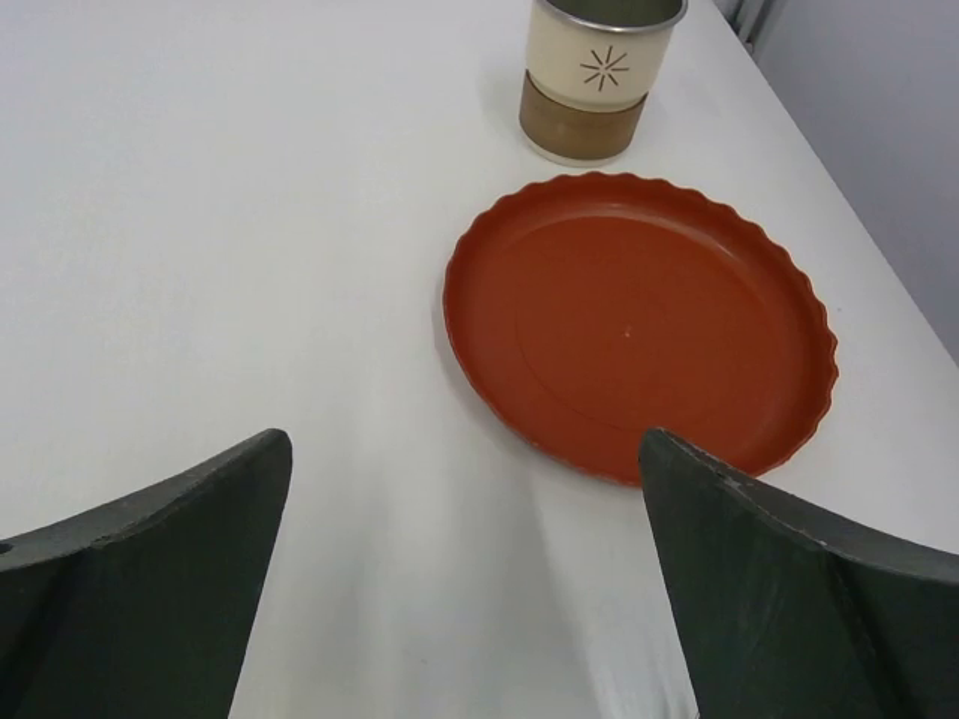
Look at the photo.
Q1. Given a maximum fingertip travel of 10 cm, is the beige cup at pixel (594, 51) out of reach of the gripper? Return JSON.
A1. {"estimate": true}

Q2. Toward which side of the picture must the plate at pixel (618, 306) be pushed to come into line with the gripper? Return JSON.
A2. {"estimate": "left"}

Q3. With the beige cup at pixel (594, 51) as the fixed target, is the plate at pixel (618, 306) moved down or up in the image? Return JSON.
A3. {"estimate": "up"}

